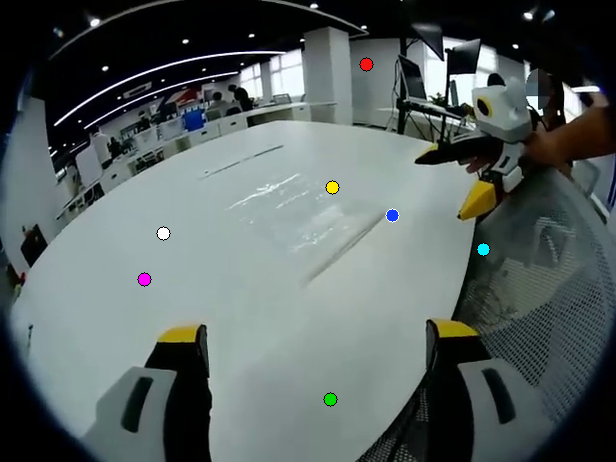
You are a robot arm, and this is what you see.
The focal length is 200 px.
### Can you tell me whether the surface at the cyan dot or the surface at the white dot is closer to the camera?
the surface at the cyan dot

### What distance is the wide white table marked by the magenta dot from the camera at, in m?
roughly 0.210 metres

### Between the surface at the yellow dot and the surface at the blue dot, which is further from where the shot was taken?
the surface at the yellow dot

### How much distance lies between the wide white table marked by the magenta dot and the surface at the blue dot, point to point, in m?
roughly 0.380 metres

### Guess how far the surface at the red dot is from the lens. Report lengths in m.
roughly 3.247 metres

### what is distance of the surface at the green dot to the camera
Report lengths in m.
roughly 0.115 metres

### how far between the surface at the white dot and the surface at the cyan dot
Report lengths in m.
roughly 0.526 metres

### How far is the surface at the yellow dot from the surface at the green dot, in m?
roughly 0.330 metres

